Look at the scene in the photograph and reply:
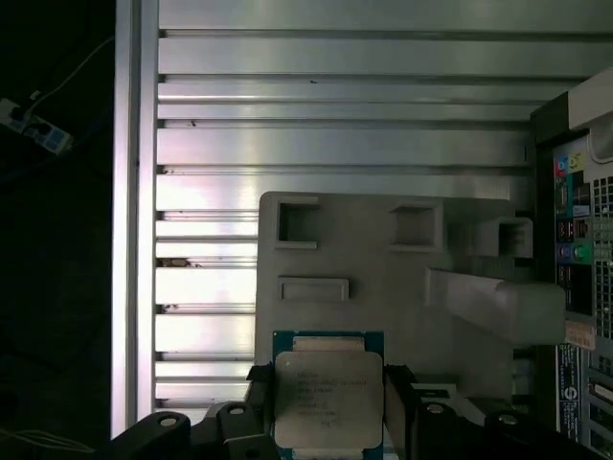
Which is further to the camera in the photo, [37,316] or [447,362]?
[37,316]

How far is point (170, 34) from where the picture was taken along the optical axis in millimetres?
330

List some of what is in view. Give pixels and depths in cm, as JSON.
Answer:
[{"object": "cpu", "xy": [328, 413], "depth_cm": 14.2}]

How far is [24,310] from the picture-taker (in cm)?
111.9

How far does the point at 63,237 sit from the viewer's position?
44.36 inches

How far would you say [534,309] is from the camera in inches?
7.04

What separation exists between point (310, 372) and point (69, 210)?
1.225m

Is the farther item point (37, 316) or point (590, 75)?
point (37, 316)

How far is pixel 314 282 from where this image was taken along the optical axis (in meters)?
0.305

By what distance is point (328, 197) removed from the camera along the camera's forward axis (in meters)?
0.319

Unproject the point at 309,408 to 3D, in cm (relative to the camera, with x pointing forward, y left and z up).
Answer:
(14.2, -0.1, -6.6)

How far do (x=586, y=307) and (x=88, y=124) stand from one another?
4.234 ft

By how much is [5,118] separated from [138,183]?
113.2 centimetres

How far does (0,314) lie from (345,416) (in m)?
1.355

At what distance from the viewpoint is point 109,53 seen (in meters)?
1.155

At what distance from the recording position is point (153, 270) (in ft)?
1.056

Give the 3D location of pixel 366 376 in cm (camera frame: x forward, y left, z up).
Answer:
(14.4, -2.3, -5.4)

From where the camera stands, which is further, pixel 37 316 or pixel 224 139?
pixel 37 316
